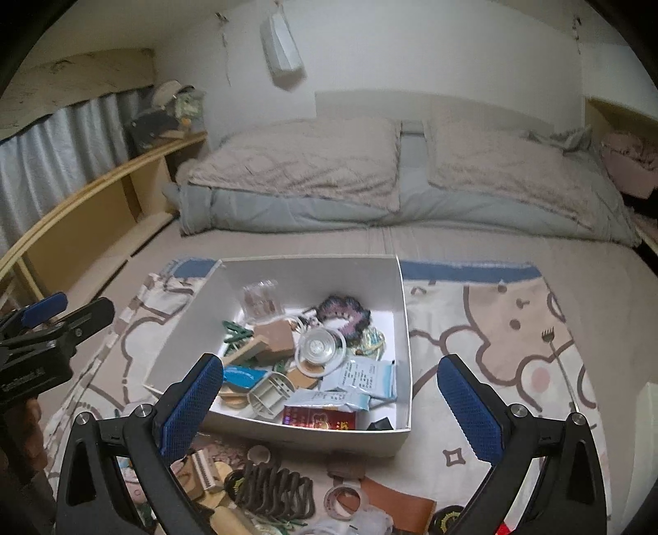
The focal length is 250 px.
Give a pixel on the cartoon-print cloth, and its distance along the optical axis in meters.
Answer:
[514, 329], 0.358 meters

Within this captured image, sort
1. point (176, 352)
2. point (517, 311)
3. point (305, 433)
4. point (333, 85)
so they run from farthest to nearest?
point (333, 85), point (517, 311), point (176, 352), point (305, 433)

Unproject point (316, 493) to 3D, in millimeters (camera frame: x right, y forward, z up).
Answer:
(-17, 212, -236)

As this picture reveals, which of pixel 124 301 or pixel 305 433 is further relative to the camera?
pixel 124 301

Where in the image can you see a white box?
(402,326)

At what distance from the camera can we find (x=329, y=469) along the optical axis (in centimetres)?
21.9

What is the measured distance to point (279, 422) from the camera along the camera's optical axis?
0.938 ft

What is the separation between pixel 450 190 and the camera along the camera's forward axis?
653 millimetres

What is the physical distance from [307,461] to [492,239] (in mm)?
688

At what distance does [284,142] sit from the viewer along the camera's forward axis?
0.751 meters

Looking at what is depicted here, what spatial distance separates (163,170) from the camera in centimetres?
76.1

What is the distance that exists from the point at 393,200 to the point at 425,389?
52.5cm

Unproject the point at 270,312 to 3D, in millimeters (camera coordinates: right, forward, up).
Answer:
(-108, 439, -53)

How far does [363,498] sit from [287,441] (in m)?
0.101

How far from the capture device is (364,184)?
0.675 meters

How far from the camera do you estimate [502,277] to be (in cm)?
45.7

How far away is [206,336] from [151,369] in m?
0.127

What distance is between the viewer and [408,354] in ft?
0.764

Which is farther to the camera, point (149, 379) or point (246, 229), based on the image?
point (246, 229)

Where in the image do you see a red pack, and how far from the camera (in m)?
(319, 420), 0.262 m

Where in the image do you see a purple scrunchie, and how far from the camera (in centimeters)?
(346, 313), 42.2 centimeters
